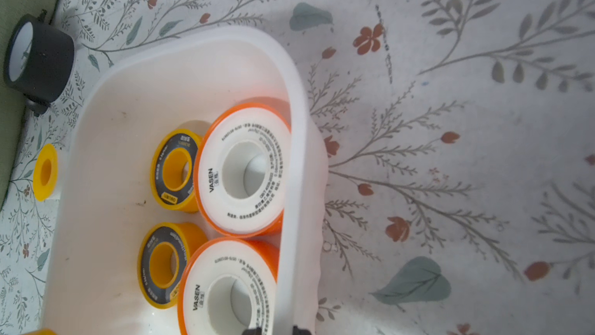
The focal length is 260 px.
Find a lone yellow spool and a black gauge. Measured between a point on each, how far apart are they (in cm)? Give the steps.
Lone yellow spool: pixel (44, 172), depth ≈ 28.4 cm
Black gauge: pixel (38, 62), depth ≈ 30.5 cm
Difference across the image ≈ 12.5 cm
Depth difference = 30.5 - 28.4 = 2.1 cm
Distance = √(difference across the image² + depth difference²) = √(12.5² + 2.1²) = 12.7 cm
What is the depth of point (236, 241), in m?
0.14
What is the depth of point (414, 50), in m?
0.14
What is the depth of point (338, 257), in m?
0.14
